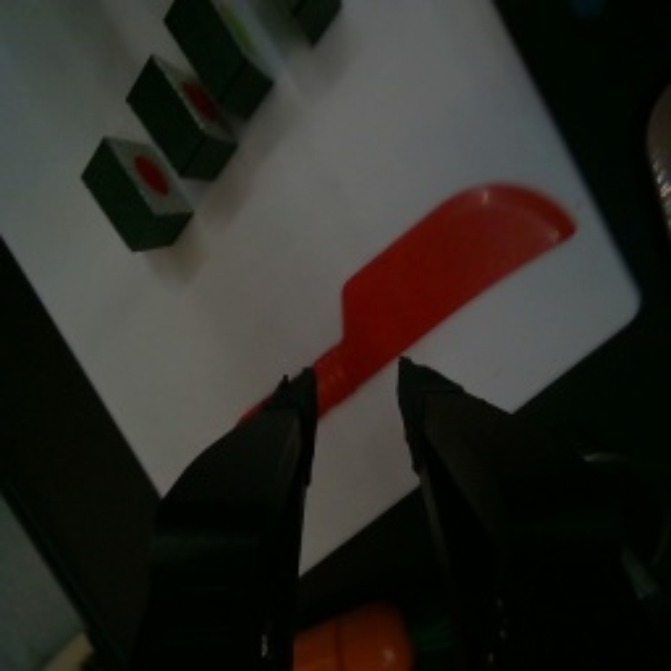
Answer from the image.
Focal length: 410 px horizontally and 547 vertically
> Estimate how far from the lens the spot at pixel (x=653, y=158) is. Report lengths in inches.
7.6 inches
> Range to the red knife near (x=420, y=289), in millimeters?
219 millimeters
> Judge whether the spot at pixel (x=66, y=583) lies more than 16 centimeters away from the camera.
Yes
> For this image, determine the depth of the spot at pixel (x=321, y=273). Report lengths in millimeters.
227 millimeters
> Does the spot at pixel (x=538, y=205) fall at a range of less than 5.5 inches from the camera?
No
